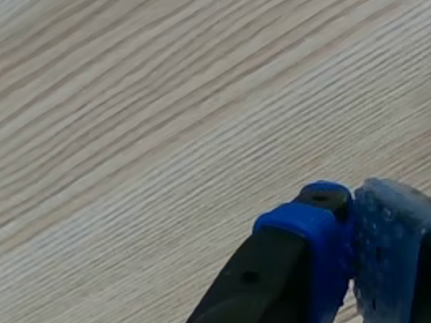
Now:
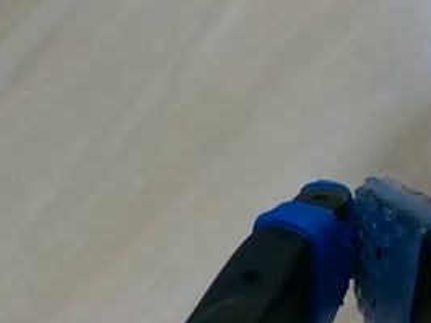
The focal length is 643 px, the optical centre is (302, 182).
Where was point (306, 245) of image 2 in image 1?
on the gripper
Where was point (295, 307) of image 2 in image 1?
on the gripper
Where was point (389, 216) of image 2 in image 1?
on the gripper
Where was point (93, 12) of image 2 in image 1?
out of view
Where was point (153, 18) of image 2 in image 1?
out of view
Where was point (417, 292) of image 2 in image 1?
on the gripper
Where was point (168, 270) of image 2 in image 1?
out of view
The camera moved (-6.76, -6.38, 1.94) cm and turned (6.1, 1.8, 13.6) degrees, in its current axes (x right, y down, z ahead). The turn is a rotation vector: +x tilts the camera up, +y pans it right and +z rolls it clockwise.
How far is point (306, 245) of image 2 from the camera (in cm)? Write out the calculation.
Same point in image 1: it moves with the camera, so can't triangulate
Depth ≈ 8.9 cm
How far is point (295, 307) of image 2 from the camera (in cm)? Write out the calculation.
Same point in image 1: it moves with the camera, so can't triangulate
Depth ≈ 8.7 cm
